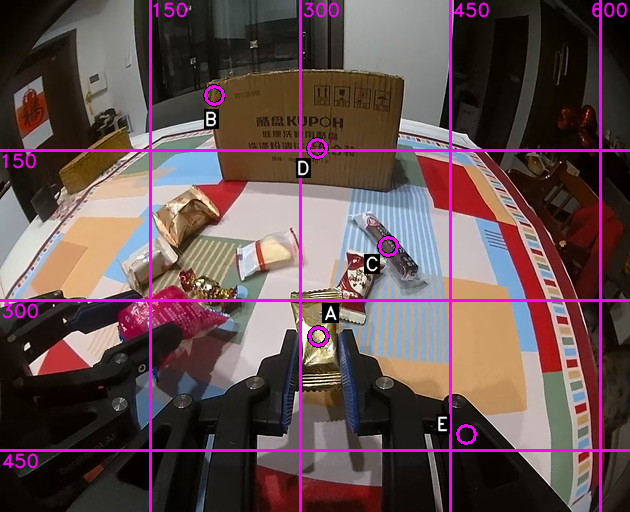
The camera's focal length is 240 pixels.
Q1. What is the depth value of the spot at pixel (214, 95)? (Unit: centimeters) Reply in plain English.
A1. 22 centimetres.

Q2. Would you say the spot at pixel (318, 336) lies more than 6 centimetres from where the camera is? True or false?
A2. True.

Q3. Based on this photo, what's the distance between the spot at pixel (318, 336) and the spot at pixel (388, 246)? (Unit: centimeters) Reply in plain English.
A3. They're about 12 centimetres apart.

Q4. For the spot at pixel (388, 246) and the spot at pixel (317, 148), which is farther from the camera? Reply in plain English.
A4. My answer is the spot at pixel (317, 148).

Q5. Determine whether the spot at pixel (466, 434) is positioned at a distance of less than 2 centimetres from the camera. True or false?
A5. False.

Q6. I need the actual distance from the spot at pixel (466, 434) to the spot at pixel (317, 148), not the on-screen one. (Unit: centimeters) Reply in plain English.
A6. It's about 29 centimetres.

